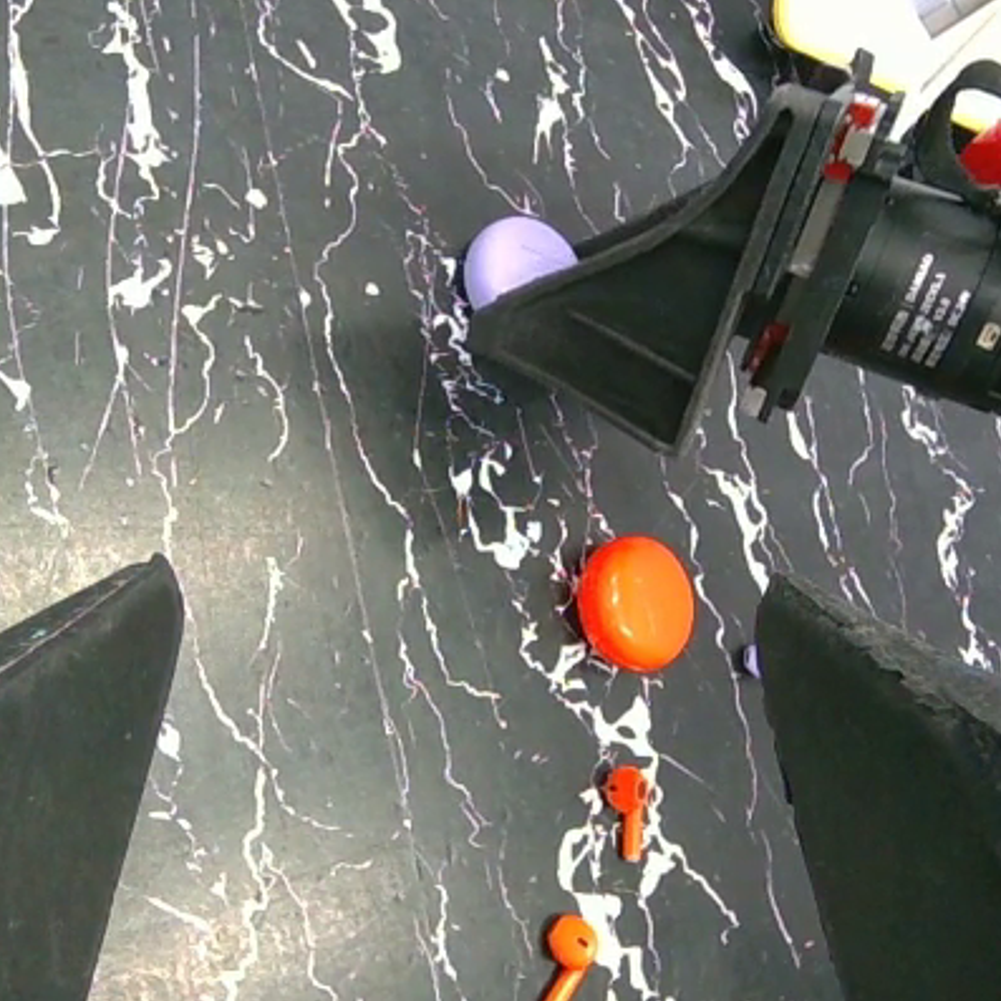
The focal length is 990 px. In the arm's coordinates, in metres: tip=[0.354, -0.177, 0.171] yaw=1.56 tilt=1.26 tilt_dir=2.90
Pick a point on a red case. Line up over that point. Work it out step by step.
Red case: pixel (636, 603)
Spot straight below the gripper: (135, 671)
Offset right in the picture ≈ 0.165 m
Offset up in the picture ≈ 0.033 m
Picture right, in the arm's axes = (cos(yaw), sin(yaw)) = (cos(1.56), sin(1.56)) = (0.011, 1.000)
Picture up, in the arm's axes = (-sin(yaw), cos(yaw)) = (-1.000, 0.011)
Move = offset right × picture right + offset up × picture up = 0.165 × (0.011, 1.000) + 0.033 × (-1.000, 0.011) = (-0.031, 0.165) m
Goal = tip + move = (0.354, -0.177) + (-0.031, 0.165) = (0.323, -0.012) m
Distance to move = √((-0.031)² + 0.165²) = 0.168 m
Already lined up (within 0.02 m)? 0.168 ≥ 0.02, so no
